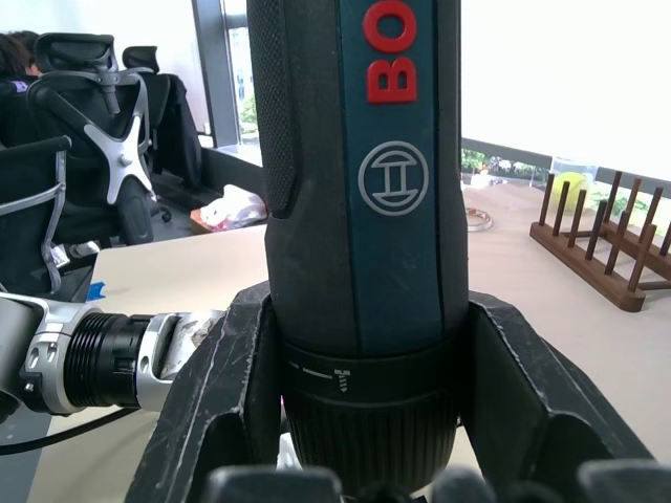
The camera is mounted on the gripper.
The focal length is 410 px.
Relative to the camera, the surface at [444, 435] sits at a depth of 3 inches.
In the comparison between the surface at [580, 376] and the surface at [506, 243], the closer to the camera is the surface at [580, 376].
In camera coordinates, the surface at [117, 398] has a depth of 9 inches.
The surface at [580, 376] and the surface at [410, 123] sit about 2 inches from each other.
